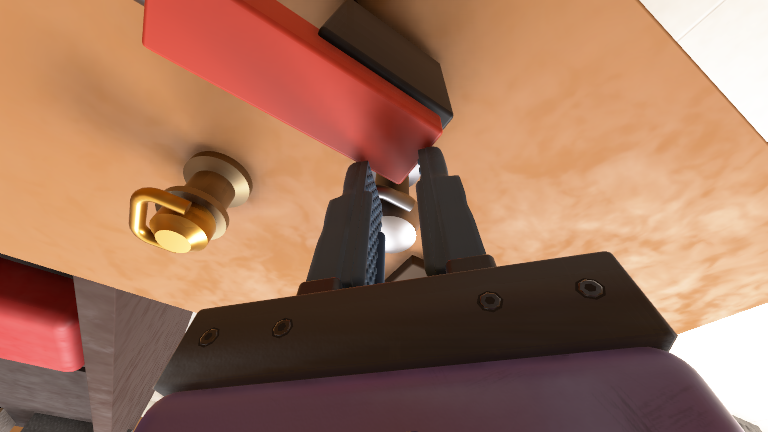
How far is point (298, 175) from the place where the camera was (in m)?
0.27

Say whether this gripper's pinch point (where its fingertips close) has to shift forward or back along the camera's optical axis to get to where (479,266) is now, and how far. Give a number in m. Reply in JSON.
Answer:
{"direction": "back", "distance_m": 0.075}

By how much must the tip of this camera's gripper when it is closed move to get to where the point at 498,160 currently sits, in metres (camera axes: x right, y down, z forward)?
(0.086, -0.027, 0.101)

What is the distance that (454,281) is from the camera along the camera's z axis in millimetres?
65

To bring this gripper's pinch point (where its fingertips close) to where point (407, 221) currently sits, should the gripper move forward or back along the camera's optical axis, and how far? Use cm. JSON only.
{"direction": "forward", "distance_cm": 3.5}

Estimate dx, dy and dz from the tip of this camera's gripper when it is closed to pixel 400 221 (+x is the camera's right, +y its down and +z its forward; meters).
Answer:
(0.003, 0.021, 0.034)

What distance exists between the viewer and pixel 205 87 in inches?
8.84

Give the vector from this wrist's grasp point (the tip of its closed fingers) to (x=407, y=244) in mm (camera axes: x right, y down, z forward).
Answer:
(8, 36, 46)

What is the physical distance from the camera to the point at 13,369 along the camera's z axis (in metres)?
0.99

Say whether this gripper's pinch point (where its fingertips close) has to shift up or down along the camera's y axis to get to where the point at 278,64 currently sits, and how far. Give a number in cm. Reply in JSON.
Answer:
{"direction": "up", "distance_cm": 4.1}

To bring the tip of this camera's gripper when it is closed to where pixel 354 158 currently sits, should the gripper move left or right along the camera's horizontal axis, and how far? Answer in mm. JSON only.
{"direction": "left", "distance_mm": 21}

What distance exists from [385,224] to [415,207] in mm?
25

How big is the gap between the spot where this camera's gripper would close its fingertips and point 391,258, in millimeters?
201

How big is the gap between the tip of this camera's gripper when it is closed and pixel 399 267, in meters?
0.21

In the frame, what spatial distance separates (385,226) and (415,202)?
0.03m

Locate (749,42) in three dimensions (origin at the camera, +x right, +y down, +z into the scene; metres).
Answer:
(0.945, -0.449, 0.802)

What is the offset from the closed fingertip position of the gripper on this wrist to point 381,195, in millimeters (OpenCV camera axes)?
(-9, 6, 25)

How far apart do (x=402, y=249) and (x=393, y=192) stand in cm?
4.3

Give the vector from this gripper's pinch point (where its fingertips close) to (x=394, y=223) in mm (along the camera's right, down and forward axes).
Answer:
(-1, 22, 34)

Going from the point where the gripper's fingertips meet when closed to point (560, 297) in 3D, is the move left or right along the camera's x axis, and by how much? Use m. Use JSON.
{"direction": "right", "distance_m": 0.025}
